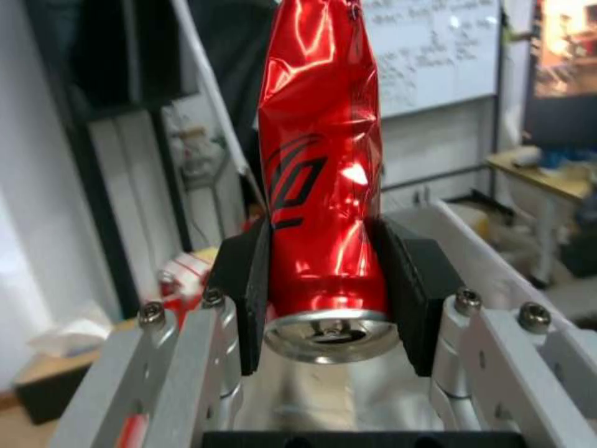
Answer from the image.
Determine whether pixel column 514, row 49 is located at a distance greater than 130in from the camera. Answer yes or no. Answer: no
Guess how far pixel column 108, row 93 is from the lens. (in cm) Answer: 73.5
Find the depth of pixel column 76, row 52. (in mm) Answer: 649
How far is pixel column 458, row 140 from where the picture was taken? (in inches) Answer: 104.3
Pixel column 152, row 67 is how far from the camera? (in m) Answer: 0.914
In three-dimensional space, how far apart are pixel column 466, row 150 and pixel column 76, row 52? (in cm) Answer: 283.5
